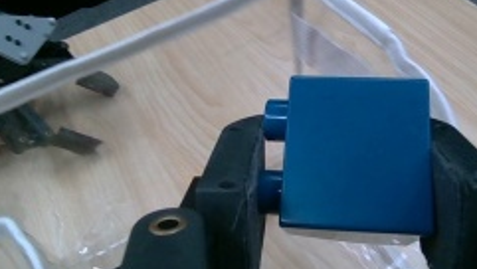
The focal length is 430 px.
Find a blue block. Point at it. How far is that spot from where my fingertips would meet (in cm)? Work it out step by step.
Where the fingertips would meet: pixel (332, 151), depth ≈ 11.2 cm
Blue block: pixel (359, 182), depth ≈ 9.0 cm
Forward = object depth − fingertip depth = 9.0 − 11.2 = -2.2 cm
Right of the fingertips ≈ 0.4 cm
Down from the fingertips ≈ 0.5 cm
Total distance = √(forward² + right² + down²) = √((-2.2)² + 0.4² + 0.5²) = 2.3 cm
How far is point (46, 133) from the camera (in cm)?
39.0
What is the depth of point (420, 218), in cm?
8.7
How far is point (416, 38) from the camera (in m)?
0.513
